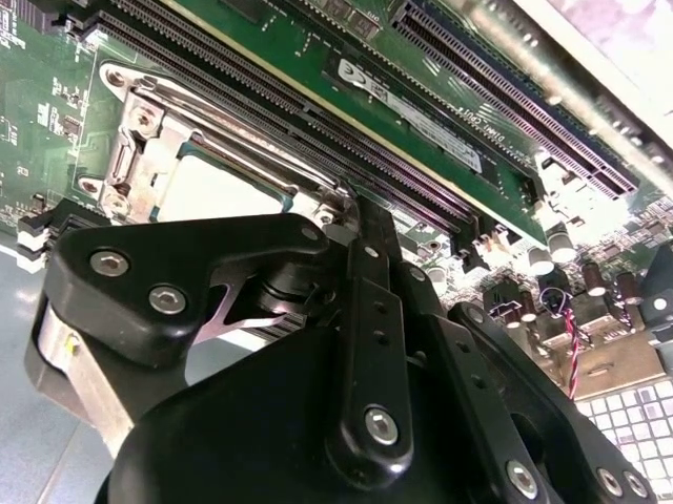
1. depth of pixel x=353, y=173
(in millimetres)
Around 141 mm.
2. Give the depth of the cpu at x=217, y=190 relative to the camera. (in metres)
About 0.149 m from the camera.
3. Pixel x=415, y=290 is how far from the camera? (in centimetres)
Roughly 11.3 cm.
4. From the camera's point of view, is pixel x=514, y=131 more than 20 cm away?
no
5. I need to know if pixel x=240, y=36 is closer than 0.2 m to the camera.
yes
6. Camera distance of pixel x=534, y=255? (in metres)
It's about 0.158 m away.
